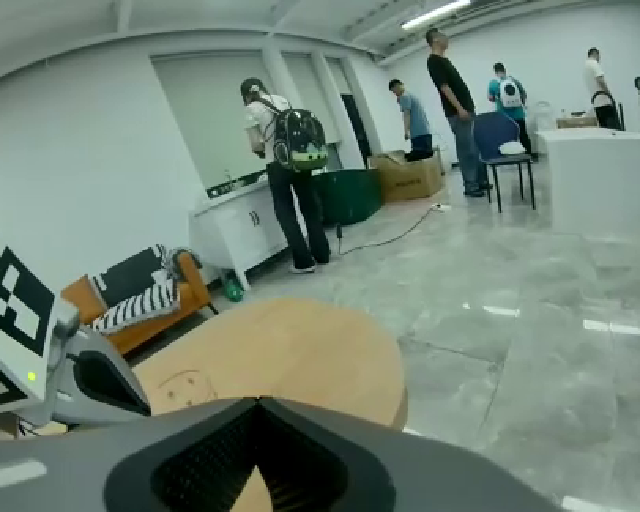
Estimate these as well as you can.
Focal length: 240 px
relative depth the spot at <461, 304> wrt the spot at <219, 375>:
26.8in
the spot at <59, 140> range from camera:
42.5in
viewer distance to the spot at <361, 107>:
155.2in
